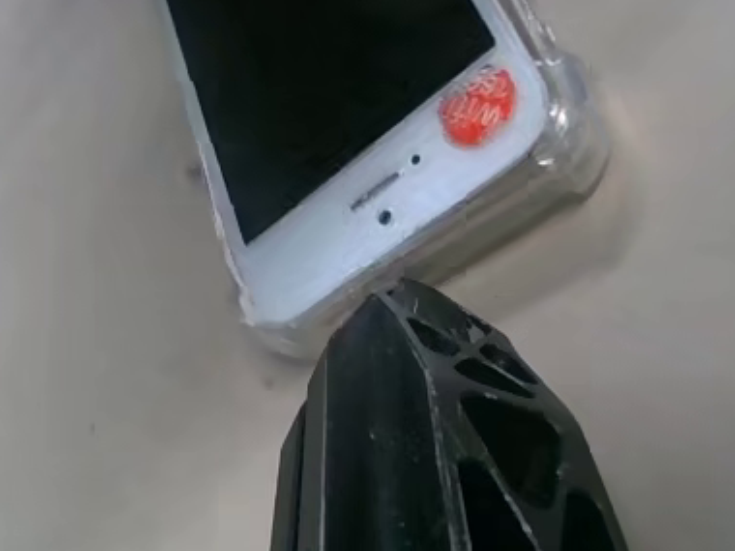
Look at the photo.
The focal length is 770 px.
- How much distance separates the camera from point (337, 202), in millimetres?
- about 122 millimetres
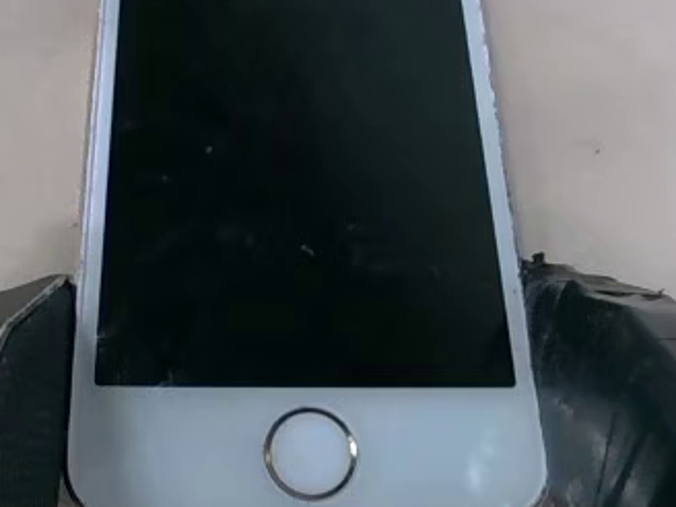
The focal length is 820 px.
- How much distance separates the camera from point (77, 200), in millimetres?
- about 108 millimetres
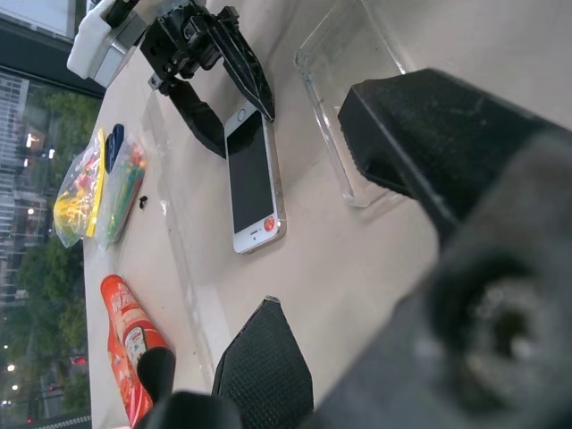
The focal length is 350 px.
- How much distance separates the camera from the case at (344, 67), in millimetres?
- about 205 millimetres
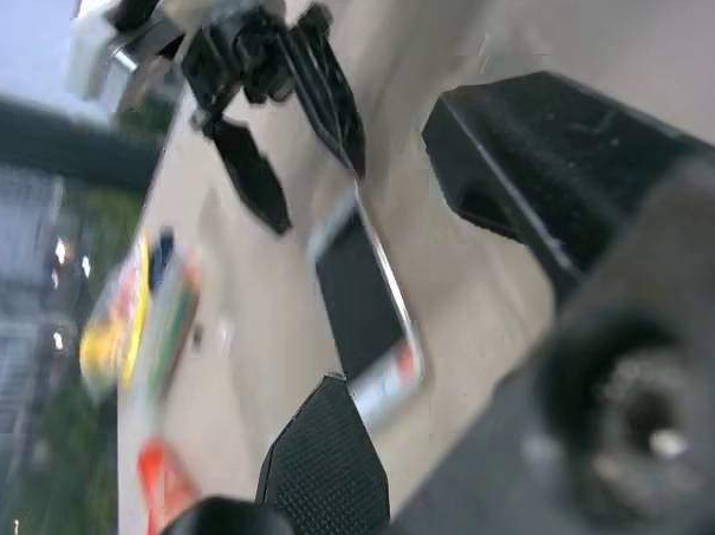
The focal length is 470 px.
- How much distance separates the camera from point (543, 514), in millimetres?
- about 34 millimetres
